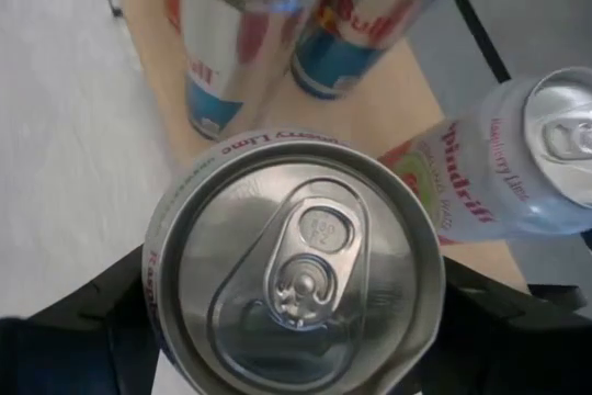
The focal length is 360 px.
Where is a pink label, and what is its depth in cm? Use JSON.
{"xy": [504, 166], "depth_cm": 14.1}
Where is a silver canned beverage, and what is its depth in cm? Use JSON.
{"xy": [298, 274], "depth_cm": 7.0}
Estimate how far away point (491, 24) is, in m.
1.323
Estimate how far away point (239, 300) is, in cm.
7.0
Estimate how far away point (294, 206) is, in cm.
7.2
